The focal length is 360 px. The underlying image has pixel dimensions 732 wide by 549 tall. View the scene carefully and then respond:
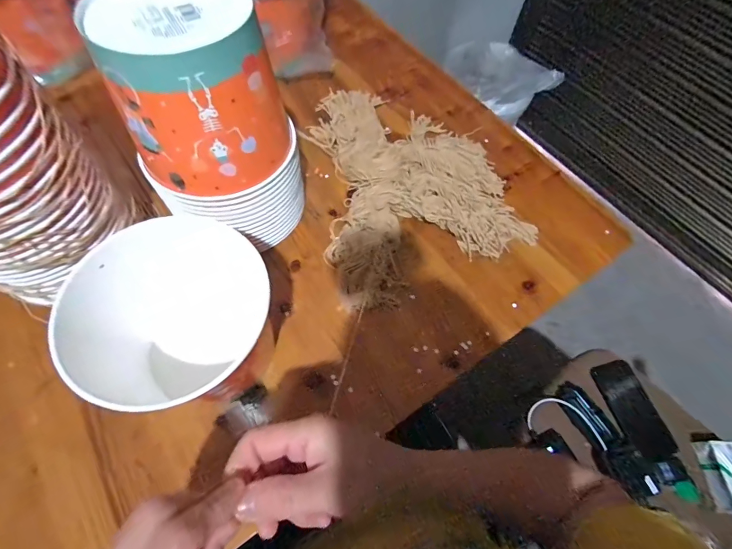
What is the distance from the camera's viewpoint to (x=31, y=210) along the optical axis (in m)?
0.32

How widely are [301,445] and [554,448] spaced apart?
1.893 ft

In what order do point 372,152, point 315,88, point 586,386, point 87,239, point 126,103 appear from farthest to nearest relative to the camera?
point 586,386 > point 315,88 > point 372,152 > point 87,239 > point 126,103

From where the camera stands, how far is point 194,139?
0.31 metres

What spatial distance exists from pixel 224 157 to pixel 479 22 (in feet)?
3.86

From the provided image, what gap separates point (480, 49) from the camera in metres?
1.17

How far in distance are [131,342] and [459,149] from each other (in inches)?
18.70

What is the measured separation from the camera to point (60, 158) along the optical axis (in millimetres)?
326

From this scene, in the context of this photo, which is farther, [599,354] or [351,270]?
[599,354]

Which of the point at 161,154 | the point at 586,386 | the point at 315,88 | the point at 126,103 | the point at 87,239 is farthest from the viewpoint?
the point at 586,386

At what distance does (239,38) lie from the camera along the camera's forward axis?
28.1 centimetres

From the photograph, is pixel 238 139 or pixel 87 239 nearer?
pixel 238 139

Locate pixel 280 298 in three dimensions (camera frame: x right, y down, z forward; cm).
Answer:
(-10.3, 2.9, 43.8)

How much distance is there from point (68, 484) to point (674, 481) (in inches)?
33.88

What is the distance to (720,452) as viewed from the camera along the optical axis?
0.62 meters

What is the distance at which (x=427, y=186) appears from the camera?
501 millimetres

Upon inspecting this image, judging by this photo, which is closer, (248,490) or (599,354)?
(248,490)

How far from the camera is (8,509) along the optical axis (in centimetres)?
33.0

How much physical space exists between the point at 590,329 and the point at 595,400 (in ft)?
1.66

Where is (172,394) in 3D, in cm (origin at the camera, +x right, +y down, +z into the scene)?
(-20.6, 12.7, 38.7)

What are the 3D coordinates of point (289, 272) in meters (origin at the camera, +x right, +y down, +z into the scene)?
(-0.095, -0.003, 0.453)

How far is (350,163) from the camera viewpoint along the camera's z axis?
518 millimetres

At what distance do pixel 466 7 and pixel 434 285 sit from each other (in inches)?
43.84
